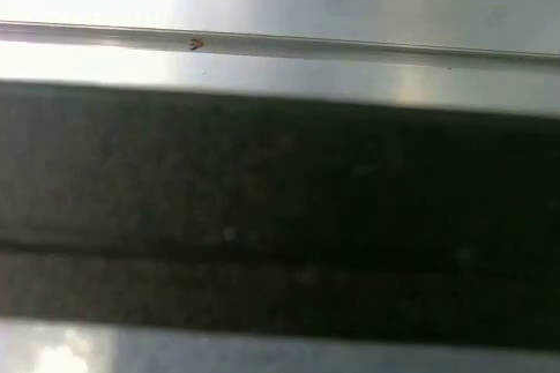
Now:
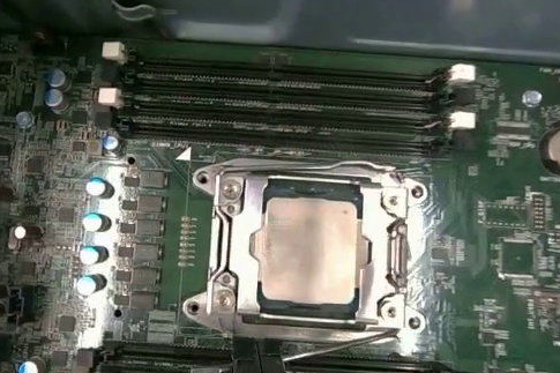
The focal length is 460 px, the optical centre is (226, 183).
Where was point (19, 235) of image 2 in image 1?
out of view
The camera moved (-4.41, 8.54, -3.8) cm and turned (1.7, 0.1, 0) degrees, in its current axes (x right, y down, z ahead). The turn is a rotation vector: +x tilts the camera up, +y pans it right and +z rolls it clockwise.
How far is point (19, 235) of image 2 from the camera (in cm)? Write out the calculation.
Same point in image 1: out of view, so can't triangulate
Estimated depth ~ 18.7 cm
